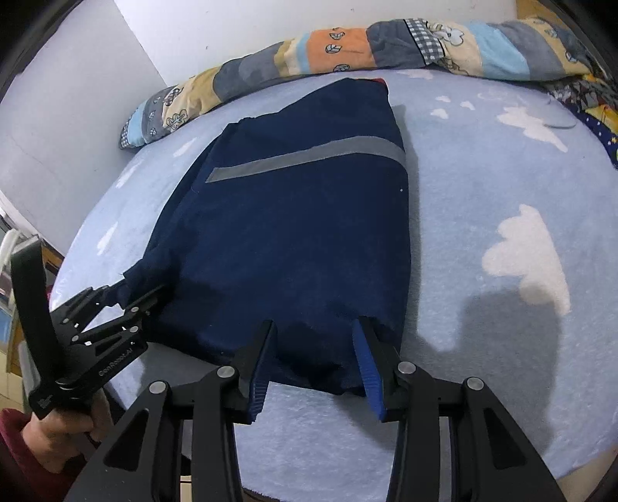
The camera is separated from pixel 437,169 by 191 millimeters.
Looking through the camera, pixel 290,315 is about 132 millimeters away.
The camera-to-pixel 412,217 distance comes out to 172 millimeters.
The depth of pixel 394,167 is 155 millimeters.
